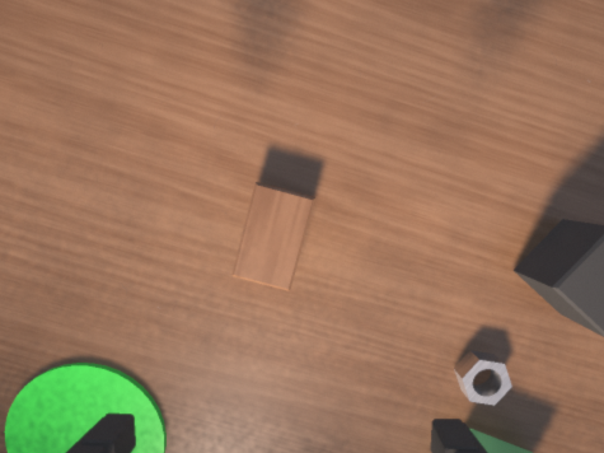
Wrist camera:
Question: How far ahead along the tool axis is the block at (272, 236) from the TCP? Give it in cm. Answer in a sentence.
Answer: For the fingertips to be even with the block at (272, 236), the arm must advance 9.3cm.

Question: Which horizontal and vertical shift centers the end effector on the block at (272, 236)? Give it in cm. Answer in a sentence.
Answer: For the TCP to aim directly at the block at (272, 236), the required in-plane correction is 1.2cm left and 5.1cm up.

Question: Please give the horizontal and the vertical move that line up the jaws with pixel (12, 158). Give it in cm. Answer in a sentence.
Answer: The sideways and vertical offset from the gripper's axis to pixel (12, 158) is 16.0cm left and 9.2cm up.

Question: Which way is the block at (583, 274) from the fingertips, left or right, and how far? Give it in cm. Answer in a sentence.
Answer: Measured left/right from the fingertips, the block at (583, 274) sits 14.1cm right.

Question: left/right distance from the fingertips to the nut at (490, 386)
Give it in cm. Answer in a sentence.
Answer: The lateral shift required before the jaws line up with the nut at (490, 386) is 11.5cm right.

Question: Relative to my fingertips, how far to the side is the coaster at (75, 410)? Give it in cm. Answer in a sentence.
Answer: In the left-right direction, the coaster at (75, 410) is displaced from the claw by 13.3cm left.

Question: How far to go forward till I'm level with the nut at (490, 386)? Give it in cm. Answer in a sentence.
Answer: Depth-wise, along the approach, the nut at (490, 386) lies in front of the fingers by 10.8cm.

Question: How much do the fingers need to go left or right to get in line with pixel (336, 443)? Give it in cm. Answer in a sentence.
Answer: The left-right offset of pixel (336, 443) with respect to the end effector is 2.4cm right.

